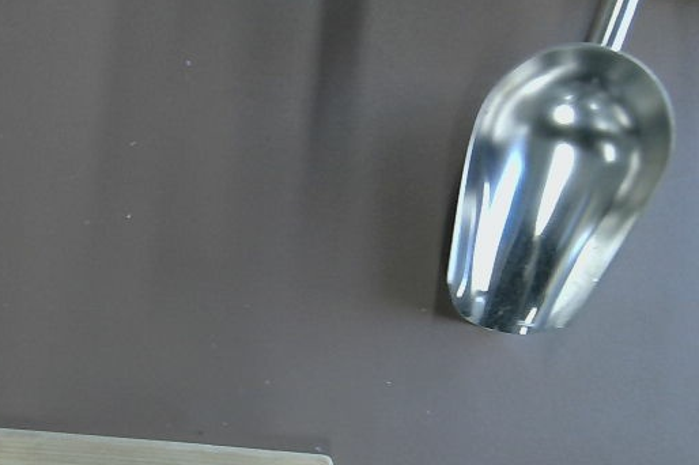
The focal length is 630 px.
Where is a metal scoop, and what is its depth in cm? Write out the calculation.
Position in the image: (570, 143)
Endpoints: (478, 117), (648, 199)
Size in the image = √((648 - 478)² + (199 - 117)²) = 189 px
True size ≈ 9.5 cm
Depth = focal length × true size / size in the image = 630 × 9.5 / 189 = 31.7 cm
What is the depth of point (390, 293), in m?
0.351
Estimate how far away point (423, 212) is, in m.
0.355
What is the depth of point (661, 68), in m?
0.357
